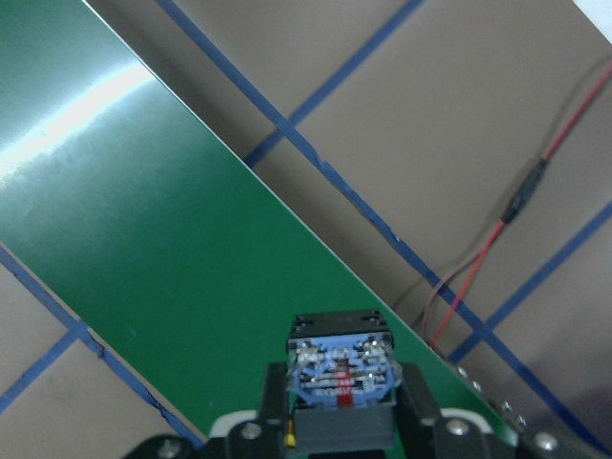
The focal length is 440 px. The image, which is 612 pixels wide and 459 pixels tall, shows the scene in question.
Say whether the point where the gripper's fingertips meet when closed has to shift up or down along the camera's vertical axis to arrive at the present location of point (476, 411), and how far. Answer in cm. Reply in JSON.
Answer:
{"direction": "down", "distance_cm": 6.6}

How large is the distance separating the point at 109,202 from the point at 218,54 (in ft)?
0.497

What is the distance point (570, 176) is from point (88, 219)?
0.369 meters

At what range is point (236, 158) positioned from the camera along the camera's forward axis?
29.0cm

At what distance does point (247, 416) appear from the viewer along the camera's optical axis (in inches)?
5.07

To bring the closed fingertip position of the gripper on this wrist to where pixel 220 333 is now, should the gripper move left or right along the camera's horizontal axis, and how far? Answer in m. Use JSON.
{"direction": "left", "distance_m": 0.070}

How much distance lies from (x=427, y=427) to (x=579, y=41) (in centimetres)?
37.1

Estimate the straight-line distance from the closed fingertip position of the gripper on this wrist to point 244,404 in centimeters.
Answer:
16.3

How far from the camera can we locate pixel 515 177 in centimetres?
36.5

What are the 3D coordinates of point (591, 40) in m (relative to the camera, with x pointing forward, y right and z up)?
(0.359, 0.231, 0.154)

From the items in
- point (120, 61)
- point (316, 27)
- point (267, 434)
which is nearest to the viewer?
point (267, 434)

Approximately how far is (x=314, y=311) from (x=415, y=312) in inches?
4.48

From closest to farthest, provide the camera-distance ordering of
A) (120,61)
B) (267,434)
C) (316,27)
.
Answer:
1. (267,434)
2. (120,61)
3. (316,27)

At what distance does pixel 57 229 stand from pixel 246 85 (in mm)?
177

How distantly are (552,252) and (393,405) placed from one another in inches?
11.38

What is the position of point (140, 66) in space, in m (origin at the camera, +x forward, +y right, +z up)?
(0.286, -0.108, 0.105)

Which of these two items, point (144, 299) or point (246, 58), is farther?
point (246, 58)

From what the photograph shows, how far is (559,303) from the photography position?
1.218ft

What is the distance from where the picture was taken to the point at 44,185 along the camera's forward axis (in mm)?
290

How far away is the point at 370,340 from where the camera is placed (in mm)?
153

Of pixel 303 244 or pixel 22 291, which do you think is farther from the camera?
pixel 22 291

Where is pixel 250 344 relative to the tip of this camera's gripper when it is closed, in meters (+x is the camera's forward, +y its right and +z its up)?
(0.138, -0.051, -0.020)

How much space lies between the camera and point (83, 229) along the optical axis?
293mm

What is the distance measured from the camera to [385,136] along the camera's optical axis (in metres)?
0.362

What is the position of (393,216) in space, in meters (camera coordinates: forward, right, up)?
(0.366, 0.070, 0.011)

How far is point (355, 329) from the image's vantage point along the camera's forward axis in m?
0.157

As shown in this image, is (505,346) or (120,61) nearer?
(120,61)
